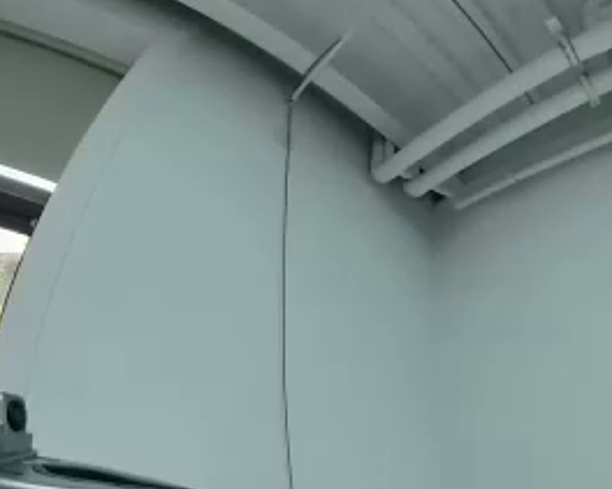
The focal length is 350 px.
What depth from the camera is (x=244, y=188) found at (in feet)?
4.283

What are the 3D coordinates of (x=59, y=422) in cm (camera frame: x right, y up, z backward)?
(-59.8, -35.5, -68.9)

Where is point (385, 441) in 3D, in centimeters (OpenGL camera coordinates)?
(28.0, -71.2, -111.5)

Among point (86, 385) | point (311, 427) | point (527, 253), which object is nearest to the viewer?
point (86, 385)

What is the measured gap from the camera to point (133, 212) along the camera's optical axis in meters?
1.049

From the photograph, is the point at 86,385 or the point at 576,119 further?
the point at 576,119

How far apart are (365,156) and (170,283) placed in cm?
119.8

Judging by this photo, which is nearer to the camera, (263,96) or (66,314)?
(66,314)

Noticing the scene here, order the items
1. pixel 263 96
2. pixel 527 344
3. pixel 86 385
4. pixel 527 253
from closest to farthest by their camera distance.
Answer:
pixel 86 385, pixel 527 344, pixel 527 253, pixel 263 96

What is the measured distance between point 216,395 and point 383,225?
1.089m

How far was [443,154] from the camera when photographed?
71.45 inches

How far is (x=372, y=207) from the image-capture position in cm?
167.7

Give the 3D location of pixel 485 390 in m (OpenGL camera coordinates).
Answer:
(0.724, -0.557, -1.199)

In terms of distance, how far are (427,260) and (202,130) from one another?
1175 mm

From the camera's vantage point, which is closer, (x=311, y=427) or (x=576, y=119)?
(x=311, y=427)

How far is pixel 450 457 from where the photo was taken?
1172 millimetres

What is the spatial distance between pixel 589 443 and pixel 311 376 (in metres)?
0.980

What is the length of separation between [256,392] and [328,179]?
0.967 m

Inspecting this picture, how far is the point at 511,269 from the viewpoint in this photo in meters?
1.379

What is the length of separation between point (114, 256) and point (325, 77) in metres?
1.125

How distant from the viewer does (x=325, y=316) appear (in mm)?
1244

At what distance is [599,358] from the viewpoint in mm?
883

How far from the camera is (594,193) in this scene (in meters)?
1.190
